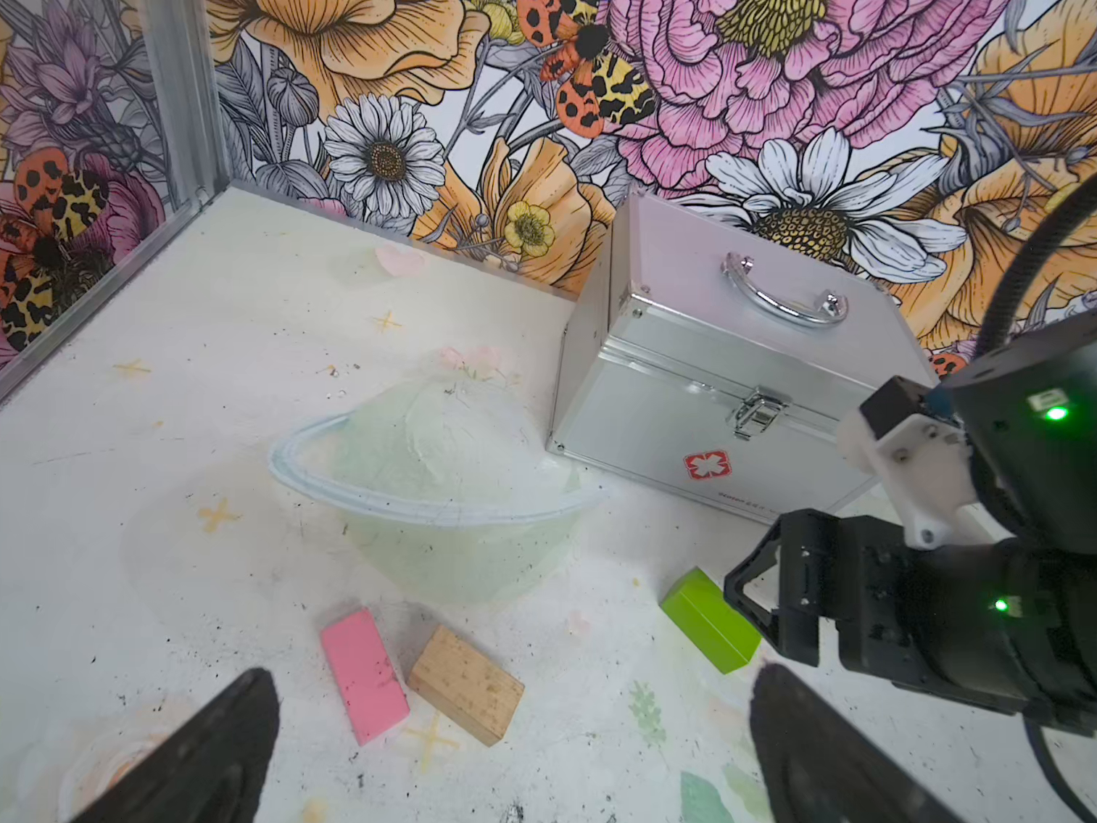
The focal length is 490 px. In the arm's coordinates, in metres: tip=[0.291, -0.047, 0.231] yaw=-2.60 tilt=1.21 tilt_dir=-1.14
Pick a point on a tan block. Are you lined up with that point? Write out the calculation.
Tan block: at (463, 680)
Going straight down, the gripper lands at: (393, 819)
Offset right in the picture ≈ 0.026 m
Offset up in the picture ≈ 0.055 m
Picture right, in the arm's axes = (cos(yaw), sin(yaw)) = (cos(-2.60), sin(-2.60)) = (-0.857, -0.516)
Picture up, in the arm's axes = (-sin(yaw), cos(yaw)) = (0.516, -0.857)
Move = offset right × picture right + offset up × picture up = 0.026 × (-0.857, -0.516) + 0.055 × (0.516, -0.857) = (0.006, -0.061) m
New position = tip + move = (0.291, -0.047) + (0.006, -0.061) = (0.297, -0.108) m
Length of the move = √(0.006² + (-0.061)²) = 0.061 m
Lined up (within 0.02 m)? 0.061 ≥ 0.02, so no
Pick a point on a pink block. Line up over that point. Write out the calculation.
Pink block: at (362, 673)
Going straight down, the gripper lands at: (393, 819)
Offset right in the picture ≈ -0.028 m
Offset up in the picture ≈ 0.060 m
Picture right, in the arm's axes = (cos(yaw), sin(yaw)) = (cos(-2.60), sin(-2.60)) = (-0.857, -0.516)
Picture up, in the arm's axes = (-sin(yaw), cos(yaw)) = (0.516, -0.857)
Move = offset right × picture right + offset up × picture up = -0.028 × (-0.857, -0.516) + 0.060 × (0.516, -0.857) = (0.055, -0.037) m
New position = tip + move = (0.291, -0.047) + (0.055, -0.037) = (0.346, -0.084) m
Length of the move = √(0.055² + (-0.037)²) = 0.066 m
Lined up before moving (within 0.02 m)? 0.066 ≥ 0.02, so no
